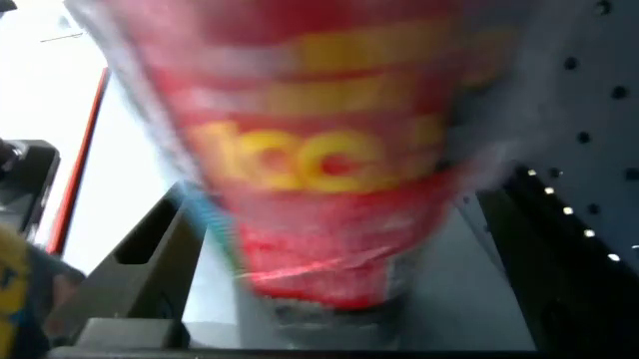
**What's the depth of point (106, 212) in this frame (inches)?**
About 10.5 in

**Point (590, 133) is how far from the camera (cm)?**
About 15.1 cm

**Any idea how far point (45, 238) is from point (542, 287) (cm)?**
About 33.0 cm

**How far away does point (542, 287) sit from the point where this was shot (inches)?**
About 3.2 in

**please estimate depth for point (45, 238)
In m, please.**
About 0.262 m

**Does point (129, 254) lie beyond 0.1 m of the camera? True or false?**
False

